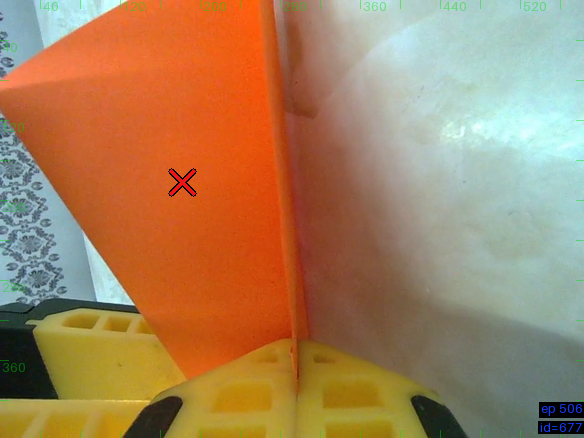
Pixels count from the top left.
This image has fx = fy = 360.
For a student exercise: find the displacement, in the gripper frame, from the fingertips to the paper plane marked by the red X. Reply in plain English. Move the gripper 1.2 inches left, 1.6 inches up and 1.0 inches forward.
